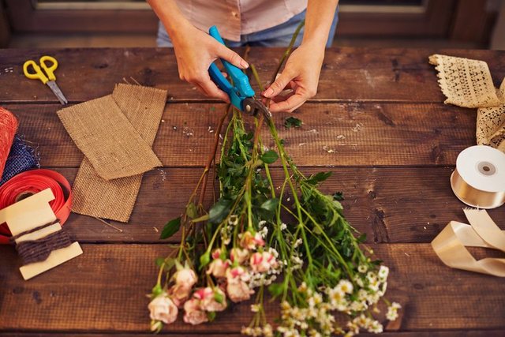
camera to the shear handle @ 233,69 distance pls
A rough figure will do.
Somewhere near 1.50 metres.
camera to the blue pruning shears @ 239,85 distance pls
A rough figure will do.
Somewhere near 1.48 metres.
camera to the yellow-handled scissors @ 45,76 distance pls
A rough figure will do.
Somewhere near 1.68 metres.
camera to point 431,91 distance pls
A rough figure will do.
Somewhere near 1.68 metres.
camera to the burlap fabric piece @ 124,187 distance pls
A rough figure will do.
Somewhere near 1.52 metres.
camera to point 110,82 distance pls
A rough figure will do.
Somewhere near 1.69 metres.
